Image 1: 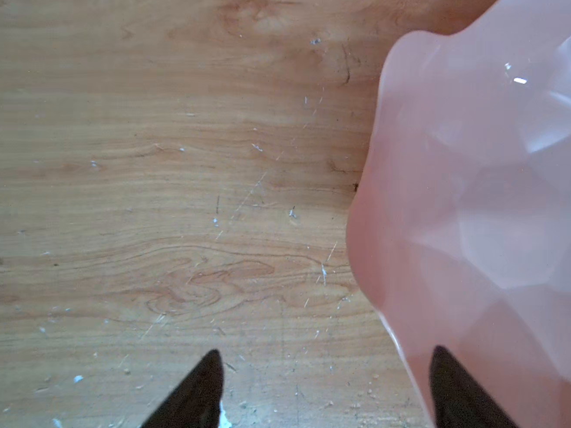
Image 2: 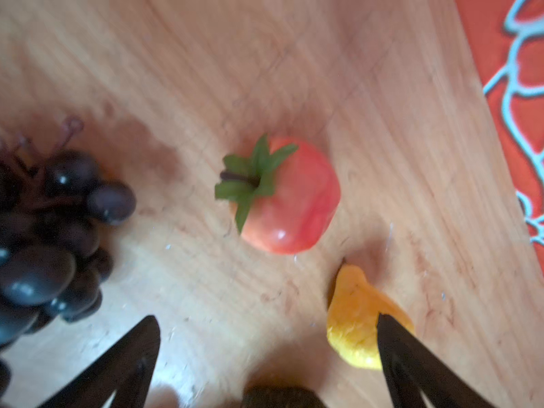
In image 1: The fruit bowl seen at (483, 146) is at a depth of 0.19 m.
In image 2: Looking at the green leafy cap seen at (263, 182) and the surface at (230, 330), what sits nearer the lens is the green leafy cap seen at (263, 182).
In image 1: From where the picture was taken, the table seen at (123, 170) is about 0.21 m away.
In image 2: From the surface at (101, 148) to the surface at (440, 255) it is 0.28 m.
